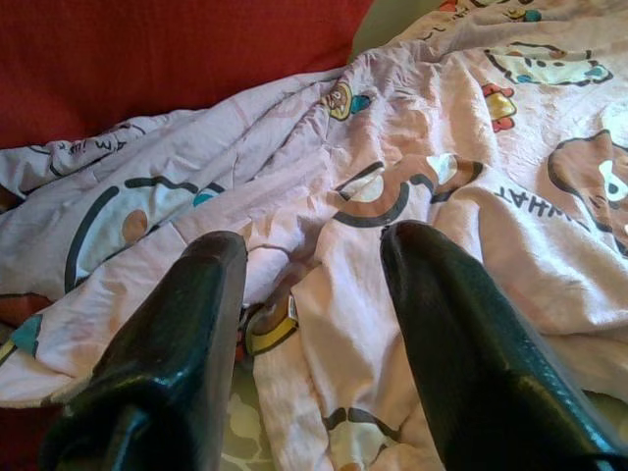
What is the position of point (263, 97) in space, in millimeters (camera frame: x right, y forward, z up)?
(-68, 568, 191)

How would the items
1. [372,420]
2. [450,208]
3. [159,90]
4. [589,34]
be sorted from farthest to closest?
[589,34] > [159,90] > [450,208] > [372,420]

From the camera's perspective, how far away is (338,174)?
516mm

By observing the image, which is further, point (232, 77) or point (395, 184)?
point (232, 77)

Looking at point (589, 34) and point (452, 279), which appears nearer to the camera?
point (452, 279)

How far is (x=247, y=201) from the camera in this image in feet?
1.50

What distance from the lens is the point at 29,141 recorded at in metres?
0.43

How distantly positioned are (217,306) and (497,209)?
1.131 feet

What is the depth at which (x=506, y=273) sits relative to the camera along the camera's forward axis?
1.109 ft

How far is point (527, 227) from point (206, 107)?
44.5cm

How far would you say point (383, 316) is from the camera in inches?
12.78

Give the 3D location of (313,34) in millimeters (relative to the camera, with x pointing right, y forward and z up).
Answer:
(4, 601, 299)

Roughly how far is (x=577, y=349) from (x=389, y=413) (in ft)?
0.54

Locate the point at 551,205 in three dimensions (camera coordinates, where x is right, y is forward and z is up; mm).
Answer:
(227, 367, 23)

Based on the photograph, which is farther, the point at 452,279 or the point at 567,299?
the point at 567,299

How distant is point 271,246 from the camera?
1.091 ft

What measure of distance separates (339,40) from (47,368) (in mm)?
615

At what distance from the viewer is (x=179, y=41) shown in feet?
1.49

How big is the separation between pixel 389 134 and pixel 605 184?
28.5 centimetres

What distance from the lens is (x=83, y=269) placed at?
392 mm

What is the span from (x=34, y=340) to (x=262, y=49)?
440mm

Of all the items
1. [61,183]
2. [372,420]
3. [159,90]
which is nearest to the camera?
[372,420]

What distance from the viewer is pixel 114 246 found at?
0.40 meters
